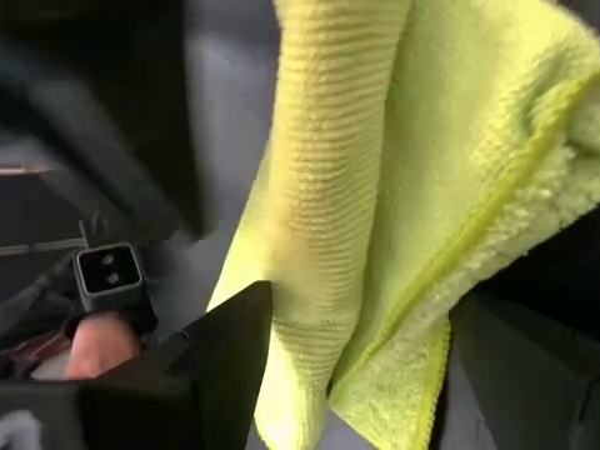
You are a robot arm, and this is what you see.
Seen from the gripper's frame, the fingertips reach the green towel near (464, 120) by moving 2 cm right, 5 cm up and 1 cm back.
